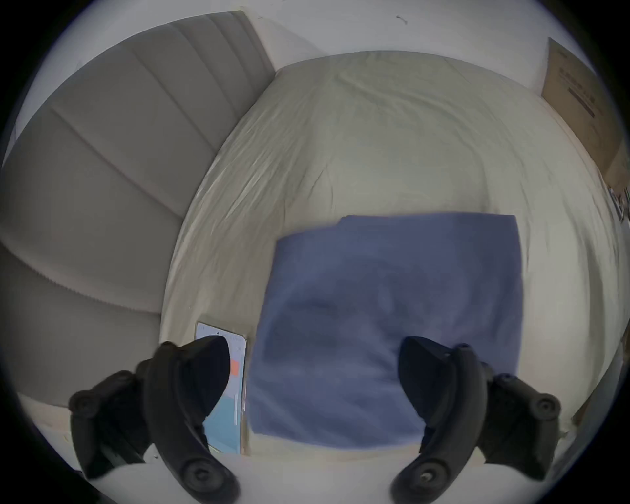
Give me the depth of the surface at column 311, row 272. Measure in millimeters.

169

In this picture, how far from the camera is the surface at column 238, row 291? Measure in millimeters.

186

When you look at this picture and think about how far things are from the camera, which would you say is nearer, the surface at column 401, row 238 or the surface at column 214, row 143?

surface at column 401, row 238

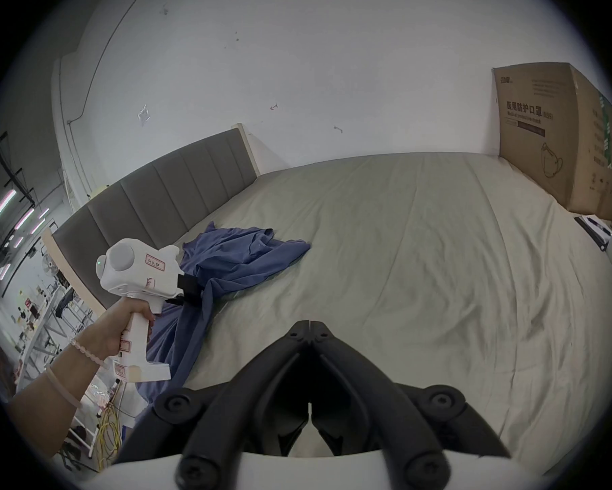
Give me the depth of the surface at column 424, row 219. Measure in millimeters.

369

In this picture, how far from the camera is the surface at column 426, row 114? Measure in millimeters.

673

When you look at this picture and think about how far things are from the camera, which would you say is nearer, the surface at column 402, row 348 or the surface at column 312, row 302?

surface at column 402, row 348

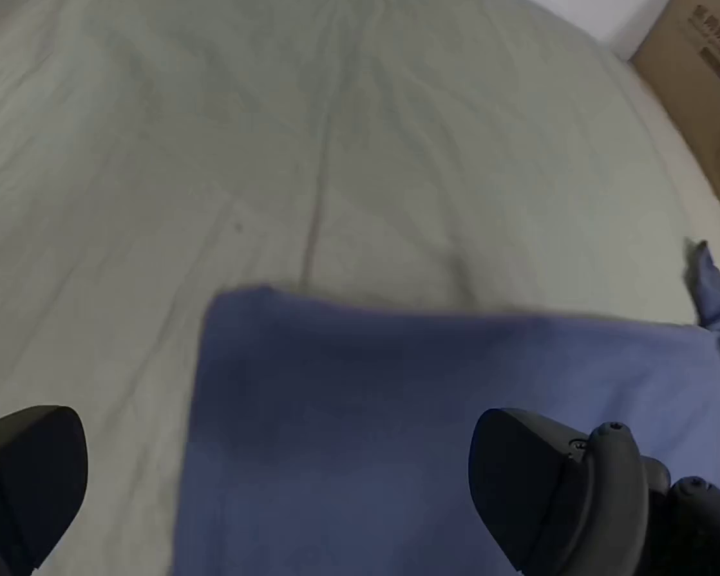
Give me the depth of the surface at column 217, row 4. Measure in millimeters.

253

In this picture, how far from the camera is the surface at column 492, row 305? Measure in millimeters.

204

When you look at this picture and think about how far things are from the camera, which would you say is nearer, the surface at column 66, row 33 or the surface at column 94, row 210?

surface at column 94, row 210

